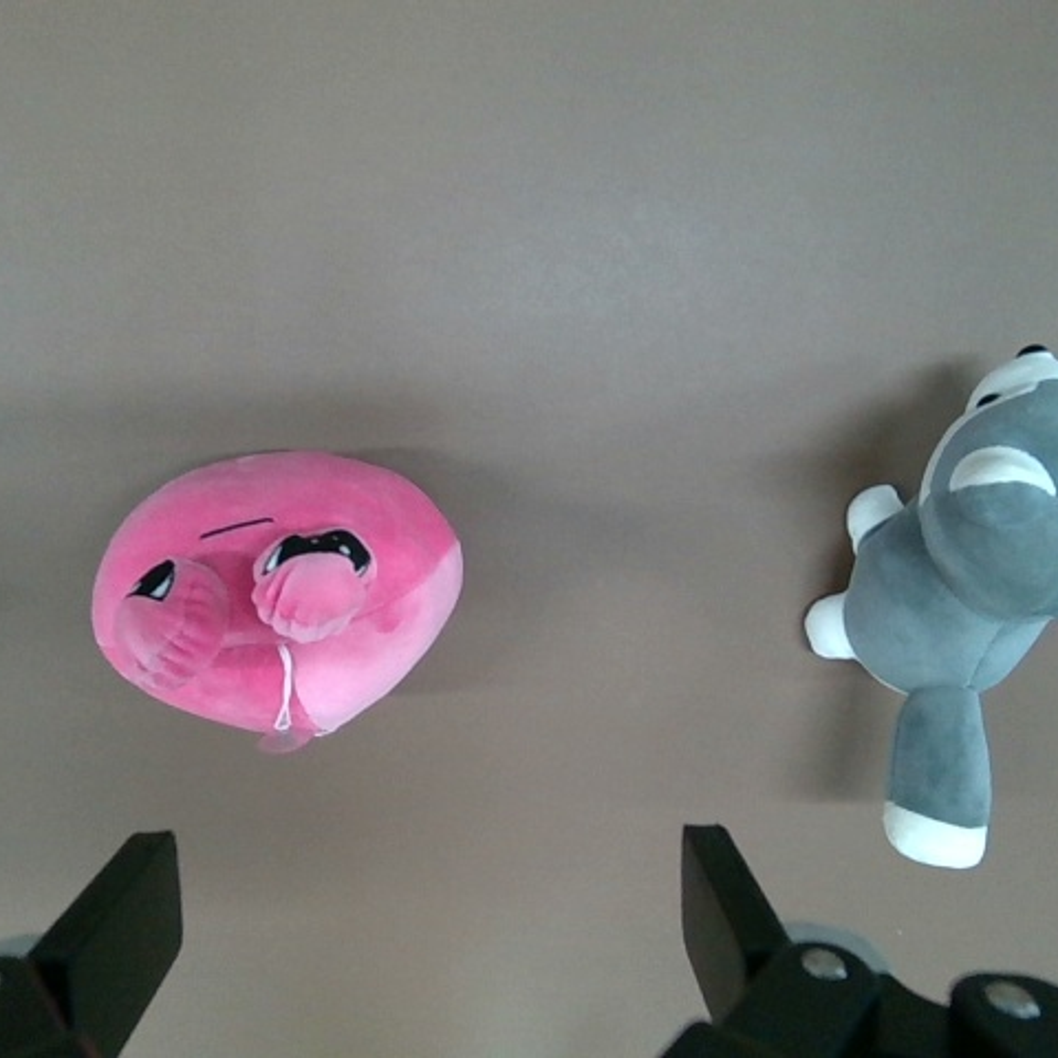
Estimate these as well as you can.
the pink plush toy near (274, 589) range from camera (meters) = 0.34
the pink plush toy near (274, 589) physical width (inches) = 6
